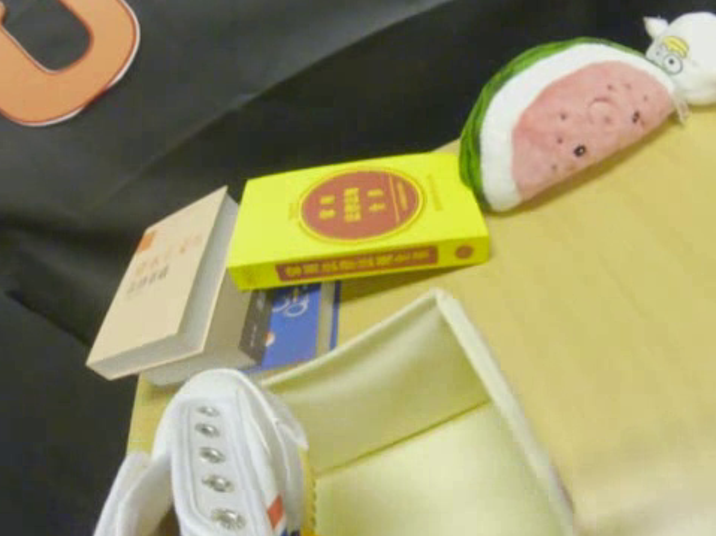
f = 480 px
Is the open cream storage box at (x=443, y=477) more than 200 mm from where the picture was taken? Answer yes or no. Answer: Yes.
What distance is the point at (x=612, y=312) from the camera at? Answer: 38.4 cm.
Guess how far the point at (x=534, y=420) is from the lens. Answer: 35.0 cm.
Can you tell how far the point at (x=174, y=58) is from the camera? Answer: 60.3 cm.
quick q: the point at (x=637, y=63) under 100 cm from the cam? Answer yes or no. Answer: Yes.
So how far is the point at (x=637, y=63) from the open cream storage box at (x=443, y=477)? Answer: 54.4 cm.
